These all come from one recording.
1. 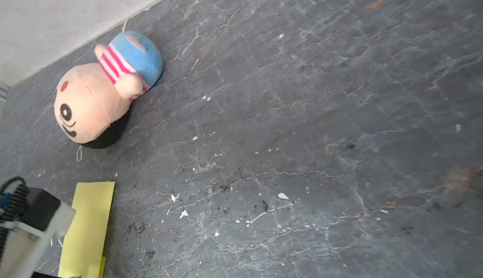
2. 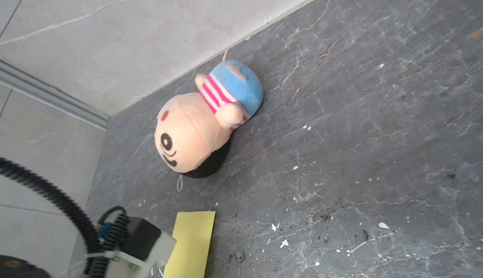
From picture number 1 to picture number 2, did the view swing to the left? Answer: yes
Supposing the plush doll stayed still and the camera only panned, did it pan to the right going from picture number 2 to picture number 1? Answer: yes
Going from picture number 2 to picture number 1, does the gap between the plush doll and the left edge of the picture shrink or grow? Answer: shrink
